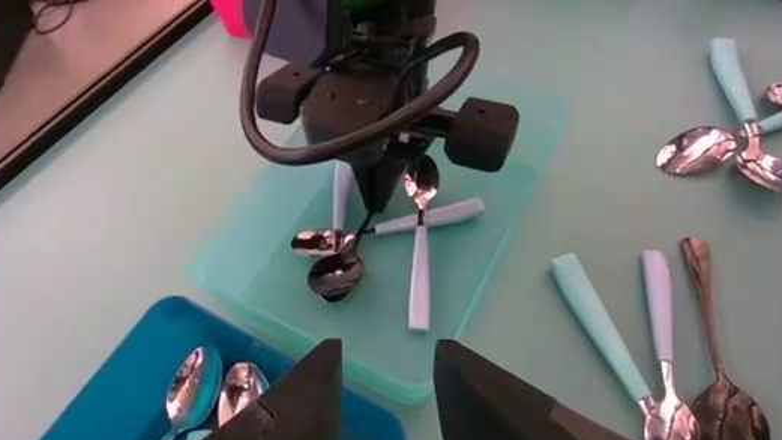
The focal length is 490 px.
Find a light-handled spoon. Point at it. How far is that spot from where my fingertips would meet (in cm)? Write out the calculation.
Where the fingertips would meet: pixel (390, 360), depth ≈ 11.0 cm
Light-handled spoon: pixel (195, 382), depth ≈ 32.6 cm
Ahead = object depth - fingertip depth = 32.6 - 11.0 = 21.6 cm
Right of the fingertips ≈ -11.0 cm
Down from the fingertips ≈ 5.3 cm
Straight-line distance = √(ahead² + right² + down²) = √(21.6² + (-11.0)² + 5.3²) = 24.8 cm
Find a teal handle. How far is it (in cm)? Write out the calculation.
Position in the image: (578, 293)
Edges: (559, 257), (639, 400)
Span in pixels = √((639 - 559)² + (400 - 257)²) = 164 px
Physical span ≈ 10.7 cm
Distance from the camera = focal length · physical span / span in pixels = 490 · 10.7 / 164 = 32.0 cm
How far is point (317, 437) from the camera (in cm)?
7.0
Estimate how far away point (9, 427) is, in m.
0.355
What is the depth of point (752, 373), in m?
0.302
